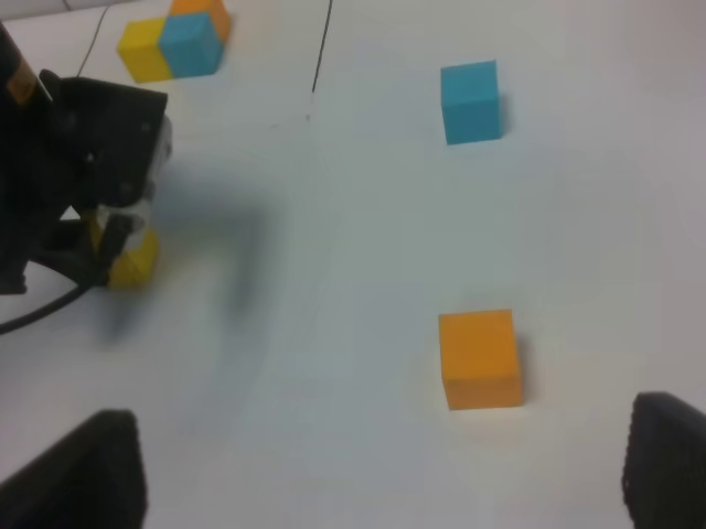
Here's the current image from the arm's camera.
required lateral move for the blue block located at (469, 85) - Right.
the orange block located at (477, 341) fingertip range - 25 centimeters.
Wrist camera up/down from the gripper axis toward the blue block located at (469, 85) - Up.
